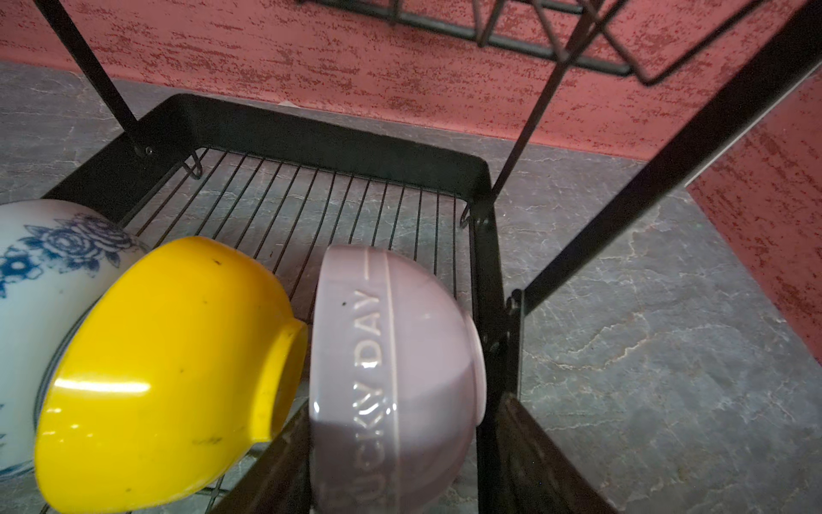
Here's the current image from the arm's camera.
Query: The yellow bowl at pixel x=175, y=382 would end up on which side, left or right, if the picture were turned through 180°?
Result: Right.
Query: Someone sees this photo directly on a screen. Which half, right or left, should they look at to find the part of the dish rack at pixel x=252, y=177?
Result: Left.
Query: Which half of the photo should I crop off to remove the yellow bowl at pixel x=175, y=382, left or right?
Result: Left.
